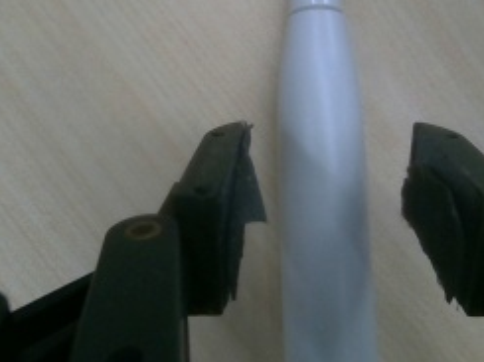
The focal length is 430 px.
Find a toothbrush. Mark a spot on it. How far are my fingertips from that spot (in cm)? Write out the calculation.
Where the fingertips would meet: at (323, 151), depth ≈ 11.2 cm
Toothbrush: at (326, 270), depth ≈ 11.4 cm
Forward = object depth - fingertip depth = 11.4 - 11.2 = 0.2 cm
Right of the fingertips ≈ 0.1 cm
Down from the fingertips ≈ 3.2 cm
Distance = √(forward² + right² + down²) = √(0.2² + 0.1² + 3.2²) = 3.2 cm
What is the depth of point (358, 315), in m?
0.115
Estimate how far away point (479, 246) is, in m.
0.071
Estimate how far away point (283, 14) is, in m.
0.141
